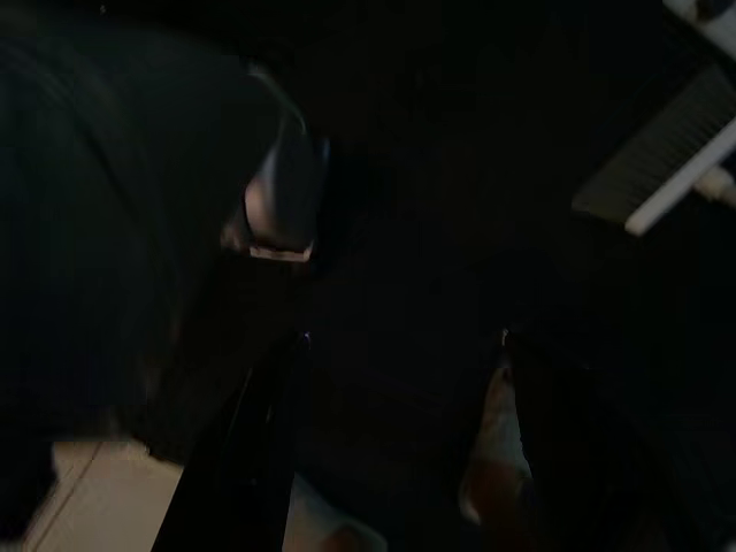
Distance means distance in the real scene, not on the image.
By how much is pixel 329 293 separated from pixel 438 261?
0.16m

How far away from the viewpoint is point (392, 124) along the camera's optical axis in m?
0.63

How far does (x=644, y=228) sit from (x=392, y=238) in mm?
343

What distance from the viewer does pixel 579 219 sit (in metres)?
0.67

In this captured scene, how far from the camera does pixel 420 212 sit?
65.8 centimetres

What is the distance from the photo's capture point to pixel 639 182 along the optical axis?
65.6 centimetres

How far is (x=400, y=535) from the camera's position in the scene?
0.77 meters

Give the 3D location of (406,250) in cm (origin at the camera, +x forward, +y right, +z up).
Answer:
(66.8, 5.8, 3.2)

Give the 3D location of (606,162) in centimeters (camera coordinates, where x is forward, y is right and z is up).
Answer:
(65.2, 33.4, 15.3)

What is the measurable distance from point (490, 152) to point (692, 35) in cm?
29.9

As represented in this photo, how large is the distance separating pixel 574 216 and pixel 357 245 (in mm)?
310

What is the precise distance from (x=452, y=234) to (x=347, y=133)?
19.9cm

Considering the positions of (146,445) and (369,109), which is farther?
(146,445)

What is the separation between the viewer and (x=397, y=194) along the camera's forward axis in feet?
2.14

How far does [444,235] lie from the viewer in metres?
0.67

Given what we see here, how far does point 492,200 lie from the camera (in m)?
0.66

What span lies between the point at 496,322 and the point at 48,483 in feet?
2.10

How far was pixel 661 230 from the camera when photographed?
2.217 feet

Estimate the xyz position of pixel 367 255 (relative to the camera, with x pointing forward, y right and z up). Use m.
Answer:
(0.667, 0.002, 0.024)

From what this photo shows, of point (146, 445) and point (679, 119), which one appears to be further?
point (146, 445)
